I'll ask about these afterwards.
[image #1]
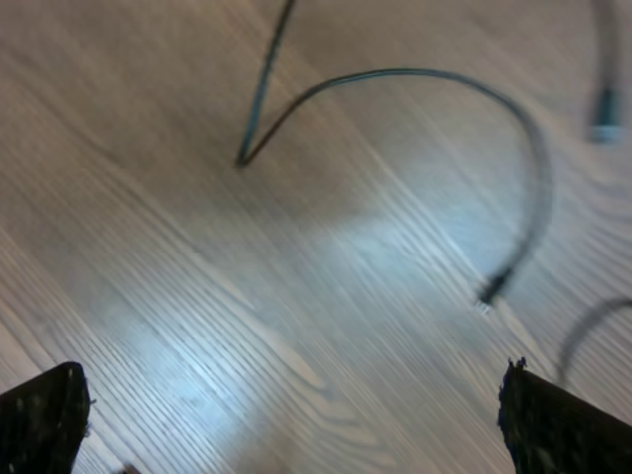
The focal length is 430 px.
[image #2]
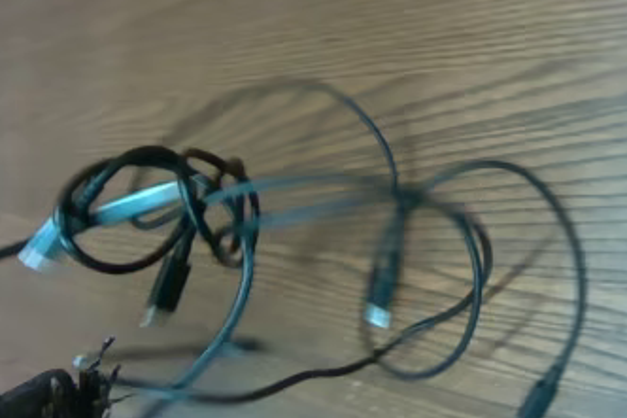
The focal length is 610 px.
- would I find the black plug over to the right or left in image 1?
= right
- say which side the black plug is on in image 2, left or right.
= right
